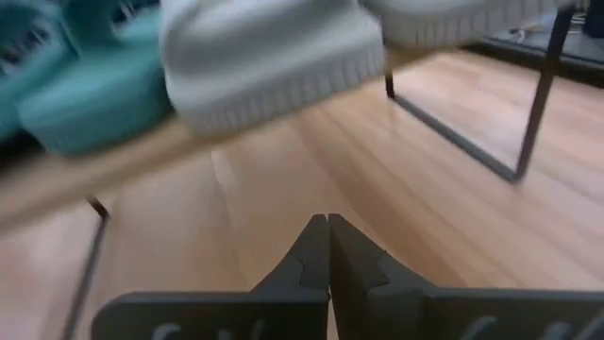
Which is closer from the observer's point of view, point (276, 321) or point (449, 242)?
point (276, 321)

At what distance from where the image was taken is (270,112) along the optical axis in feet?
0.38

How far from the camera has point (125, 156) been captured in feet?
0.52

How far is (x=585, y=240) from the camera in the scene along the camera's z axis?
0.653 feet

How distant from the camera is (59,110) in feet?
0.49

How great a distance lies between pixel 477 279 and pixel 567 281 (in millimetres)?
49

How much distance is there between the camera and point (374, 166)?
31.1 cm

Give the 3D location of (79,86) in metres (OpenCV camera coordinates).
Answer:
(-0.121, -0.047, 0.167)

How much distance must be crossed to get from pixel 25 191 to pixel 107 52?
0.440ft

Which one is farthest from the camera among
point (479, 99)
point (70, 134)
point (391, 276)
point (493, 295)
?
point (479, 99)

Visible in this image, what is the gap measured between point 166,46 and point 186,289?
0.20m

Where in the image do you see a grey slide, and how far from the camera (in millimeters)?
(274, 57), 126 millimeters

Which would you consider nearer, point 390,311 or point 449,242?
point 390,311

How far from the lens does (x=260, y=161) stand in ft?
1.22

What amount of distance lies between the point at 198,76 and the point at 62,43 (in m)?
0.18

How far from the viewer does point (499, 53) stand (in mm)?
393

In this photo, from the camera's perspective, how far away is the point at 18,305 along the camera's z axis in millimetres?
301

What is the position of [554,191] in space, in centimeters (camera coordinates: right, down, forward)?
(19.3, 1.4, 23.2)
